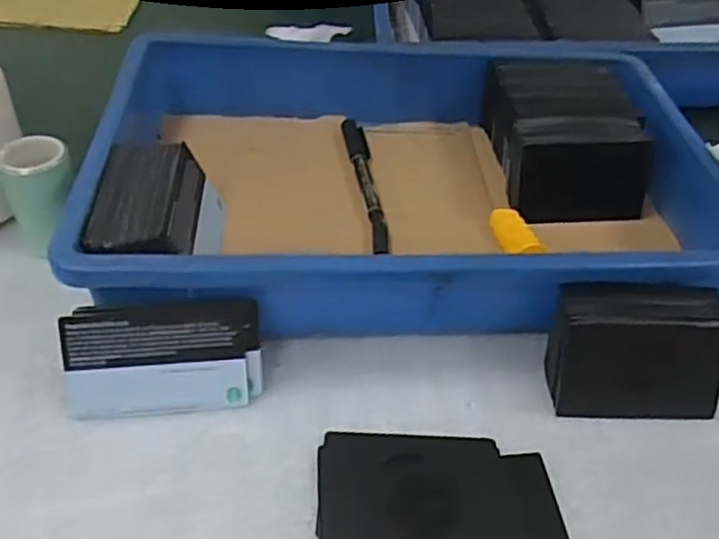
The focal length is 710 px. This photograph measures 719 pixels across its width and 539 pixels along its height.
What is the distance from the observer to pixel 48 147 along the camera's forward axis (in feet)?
1.346

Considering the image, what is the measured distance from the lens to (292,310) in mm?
382

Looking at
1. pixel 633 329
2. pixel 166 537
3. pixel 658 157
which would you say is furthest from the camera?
pixel 658 157

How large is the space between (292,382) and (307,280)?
54 mm

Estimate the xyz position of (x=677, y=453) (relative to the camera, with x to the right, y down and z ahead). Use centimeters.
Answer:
(16.0, 9.3, 35.0)

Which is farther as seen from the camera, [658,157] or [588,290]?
[658,157]

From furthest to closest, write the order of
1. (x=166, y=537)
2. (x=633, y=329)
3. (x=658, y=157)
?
(x=658, y=157) → (x=633, y=329) → (x=166, y=537)

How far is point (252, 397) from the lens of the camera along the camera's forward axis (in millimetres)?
367

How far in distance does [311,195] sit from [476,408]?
0.589 ft

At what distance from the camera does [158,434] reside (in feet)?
1.173

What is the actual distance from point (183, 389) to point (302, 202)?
0.153m

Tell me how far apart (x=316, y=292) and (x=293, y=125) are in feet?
0.606

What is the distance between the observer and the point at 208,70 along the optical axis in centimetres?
51.6

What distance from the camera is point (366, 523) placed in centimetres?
31.6

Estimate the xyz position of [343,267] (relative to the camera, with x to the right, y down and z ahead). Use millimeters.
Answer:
(-9, -1, 391)

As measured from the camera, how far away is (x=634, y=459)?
34.4 cm

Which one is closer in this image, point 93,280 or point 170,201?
point 93,280

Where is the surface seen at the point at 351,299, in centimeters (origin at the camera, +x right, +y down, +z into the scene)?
(-0.4, 1.6, 39.1)

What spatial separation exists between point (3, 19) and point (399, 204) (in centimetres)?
41.7

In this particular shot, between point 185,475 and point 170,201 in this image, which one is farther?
point 170,201

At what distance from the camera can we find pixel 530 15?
2.101 ft

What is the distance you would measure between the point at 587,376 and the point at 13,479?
0.279m

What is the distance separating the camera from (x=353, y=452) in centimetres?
34.6
